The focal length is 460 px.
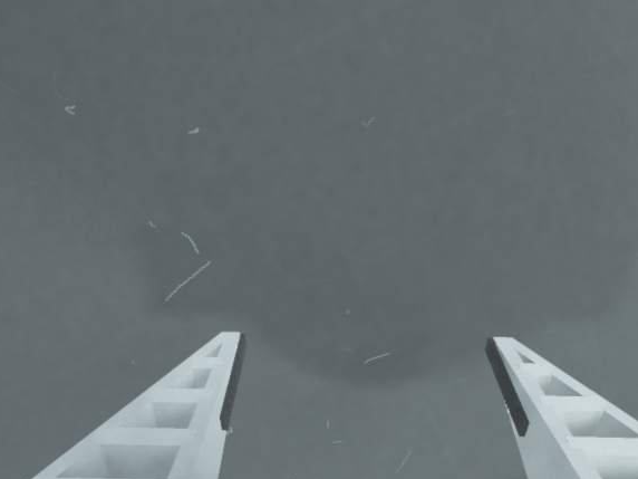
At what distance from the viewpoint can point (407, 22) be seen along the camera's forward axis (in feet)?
0.312

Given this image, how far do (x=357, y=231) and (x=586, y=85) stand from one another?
0.207ft

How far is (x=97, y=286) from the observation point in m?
0.134

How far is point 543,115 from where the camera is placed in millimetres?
105

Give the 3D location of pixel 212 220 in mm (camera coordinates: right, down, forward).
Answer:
(-28, -5, 121)

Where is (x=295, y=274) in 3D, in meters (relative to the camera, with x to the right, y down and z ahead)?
(-0.007, 0.010, 0.130)

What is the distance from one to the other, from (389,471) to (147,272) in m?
0.123

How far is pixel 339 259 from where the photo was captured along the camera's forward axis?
5.02 inches

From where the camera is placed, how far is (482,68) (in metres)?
0.100

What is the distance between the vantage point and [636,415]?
0.162 meters

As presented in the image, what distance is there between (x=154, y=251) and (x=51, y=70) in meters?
0.050

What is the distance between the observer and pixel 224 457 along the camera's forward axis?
0.582 ft

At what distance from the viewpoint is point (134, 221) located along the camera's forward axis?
0.122 meters

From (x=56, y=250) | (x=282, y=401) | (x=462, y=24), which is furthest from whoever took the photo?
(x=282, y=401)

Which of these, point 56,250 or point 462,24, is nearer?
point 462,24

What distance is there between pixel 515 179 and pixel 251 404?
0.113m

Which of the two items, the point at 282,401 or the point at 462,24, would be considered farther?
the point at 282,401

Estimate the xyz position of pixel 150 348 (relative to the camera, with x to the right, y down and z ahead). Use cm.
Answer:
(-5.4, 3.5, 14.7)

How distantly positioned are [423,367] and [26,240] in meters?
0.124

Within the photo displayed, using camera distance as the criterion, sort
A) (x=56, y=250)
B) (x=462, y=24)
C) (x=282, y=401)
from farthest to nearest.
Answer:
1. (x=282, y=401)
2. (x=56, y=250)
3. (x=462, y=24)

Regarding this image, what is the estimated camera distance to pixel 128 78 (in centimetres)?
10.2

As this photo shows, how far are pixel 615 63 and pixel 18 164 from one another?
14.2cm
